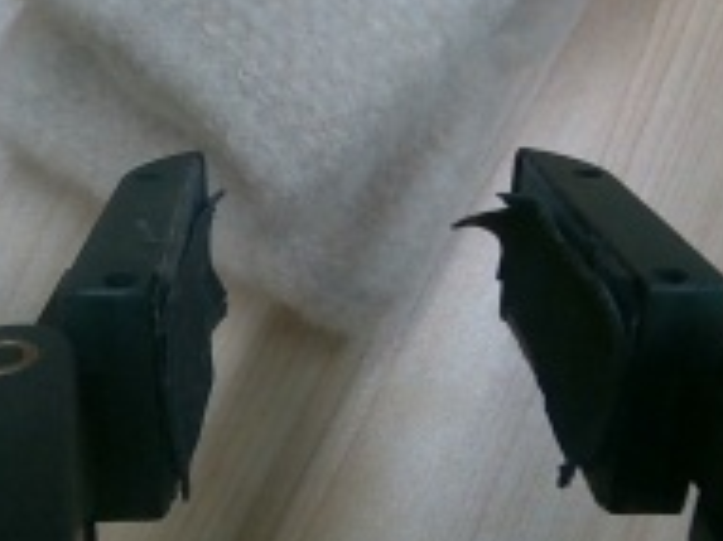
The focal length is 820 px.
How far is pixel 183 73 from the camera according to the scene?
120mm

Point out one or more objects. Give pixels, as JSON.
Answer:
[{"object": "cream cuff", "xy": [263, 9]}]

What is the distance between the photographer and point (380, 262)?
0.450 feet

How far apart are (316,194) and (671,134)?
76mm

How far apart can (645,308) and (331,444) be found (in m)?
0.072

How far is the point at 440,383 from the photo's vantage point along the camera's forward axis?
14.3cm

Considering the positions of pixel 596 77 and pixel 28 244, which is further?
pixel 596 77

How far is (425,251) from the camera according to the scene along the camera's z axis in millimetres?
145

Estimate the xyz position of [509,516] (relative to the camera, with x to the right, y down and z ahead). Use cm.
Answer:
(2.5, 4.1, 14.2)

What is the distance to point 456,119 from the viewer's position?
14.7 centimetres

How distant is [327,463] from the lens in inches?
5.38

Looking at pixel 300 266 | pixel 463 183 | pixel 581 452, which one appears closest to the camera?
pixel 581 452

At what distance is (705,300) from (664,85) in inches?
3.80

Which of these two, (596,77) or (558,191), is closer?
(558,191)

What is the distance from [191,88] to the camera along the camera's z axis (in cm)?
12.1

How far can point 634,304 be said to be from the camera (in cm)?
8.0

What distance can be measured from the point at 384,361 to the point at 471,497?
0.027m

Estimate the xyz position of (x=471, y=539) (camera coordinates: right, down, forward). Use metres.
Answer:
(0.018, 0.045, 0.140)
